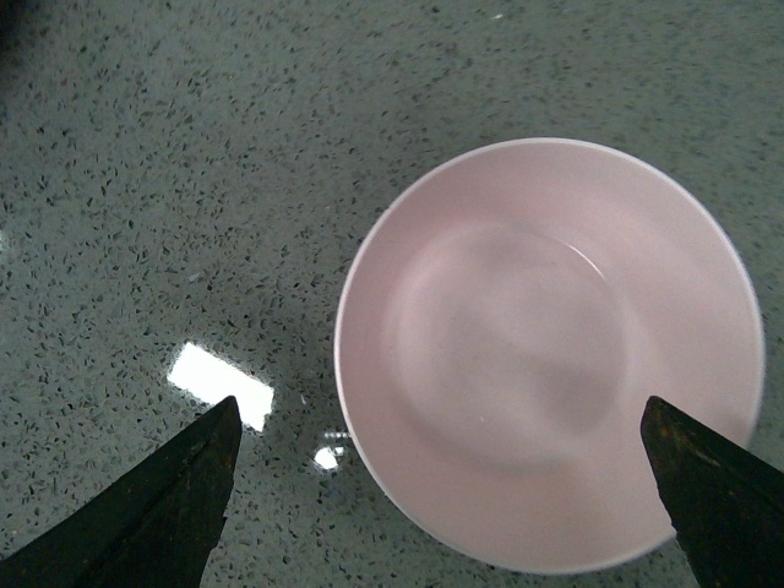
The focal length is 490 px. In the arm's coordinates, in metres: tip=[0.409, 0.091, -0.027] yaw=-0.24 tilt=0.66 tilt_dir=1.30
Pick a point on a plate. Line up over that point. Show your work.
Plate: pixel (545, 287)
Going straight down, the gripper lands at: (408, 393)
Gap right in the picture ≈ 0.048 m
Gap up in the picture ≈ 0.036 m
Picture right, in the arm's axes = (cos(yaw), sin(yaw)) = (cos(-0.24), sin(-0.24)) = (0.971, -0.238)
Picture up, in the arm's axes = (-sin(yaw), cos(yaw)) = (0.238, 0.971)
Move = gap right × picture right + gap up × picture up = 0.048 × (0.971, -0.238) + 0.036 × (0.238, 0.971) = (0.055, 0.024) m
Target = tip + move = (0.409, 0.091) + (0.055, 0.024) = (0.464, 0.115) m
Length of the move = √(0.055² + 0.024²) = 0.060 m
Lined up before moving (within 0.02 m)? 0.060 ≥ 0.02, so no
